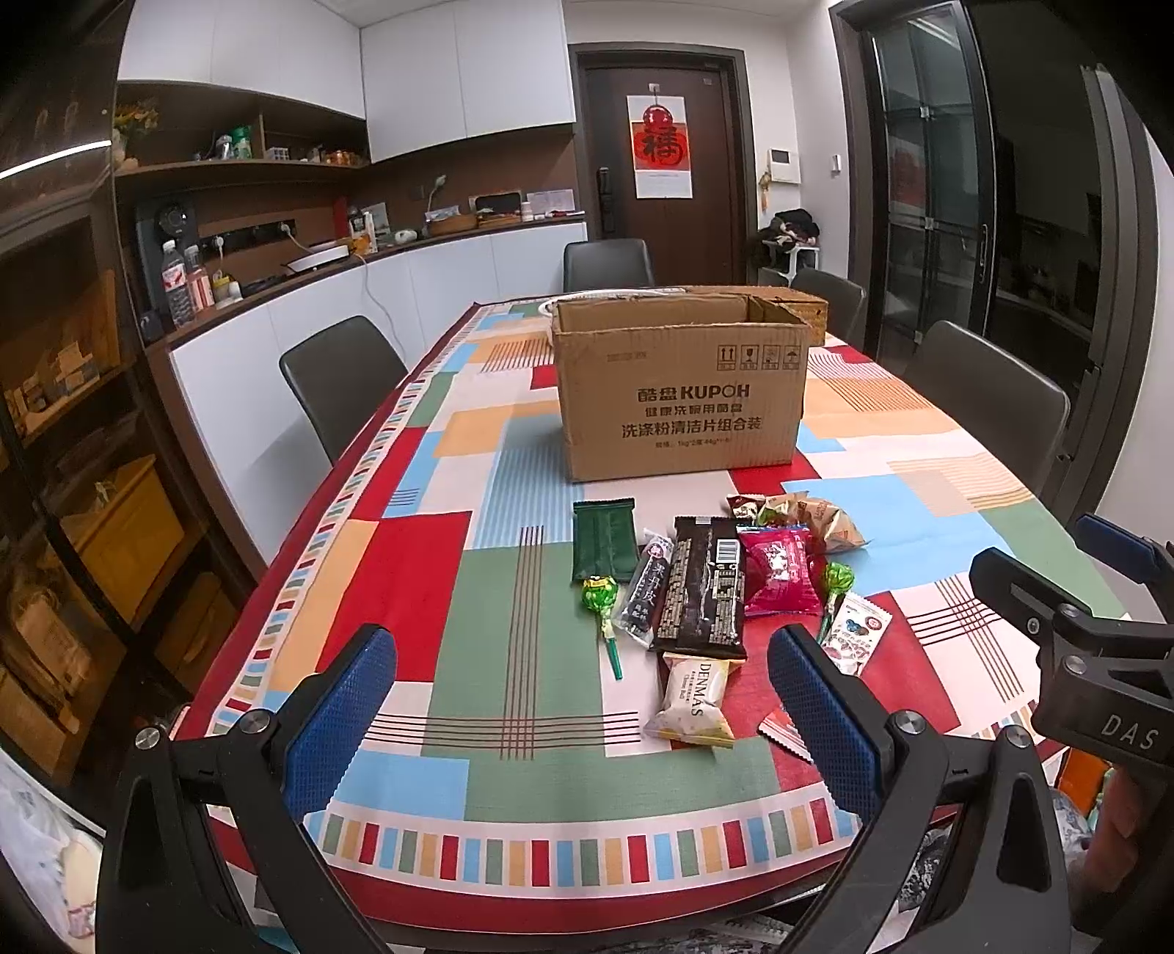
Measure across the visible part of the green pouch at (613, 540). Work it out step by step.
True span: about 5.0 cm
Edge pixels: (574, 540), (635, 540)
Span in pixels = 635 - 574 = 61 px
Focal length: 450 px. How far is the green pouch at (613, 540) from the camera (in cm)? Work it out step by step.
Distance = focal length * true span / span in pixels = 450 * 5.0 / 61 = 36.9 cm
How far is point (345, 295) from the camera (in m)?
1.343
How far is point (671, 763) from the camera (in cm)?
21.5
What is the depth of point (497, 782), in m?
0.214
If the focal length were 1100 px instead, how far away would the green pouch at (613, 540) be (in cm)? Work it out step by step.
Distance = focal length * true span / span in pixels = 1100 * 5.0 / 61 = 90.2 cm
